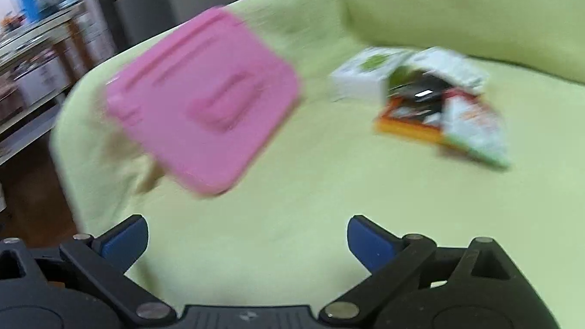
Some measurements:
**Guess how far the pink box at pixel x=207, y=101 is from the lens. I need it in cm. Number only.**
37.0

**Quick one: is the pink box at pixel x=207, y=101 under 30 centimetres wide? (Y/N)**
Y.

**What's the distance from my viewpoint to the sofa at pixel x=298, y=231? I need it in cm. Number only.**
27.2

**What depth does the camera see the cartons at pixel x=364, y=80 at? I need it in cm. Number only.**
38.6

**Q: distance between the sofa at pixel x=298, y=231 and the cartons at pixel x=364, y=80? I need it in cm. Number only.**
22.0

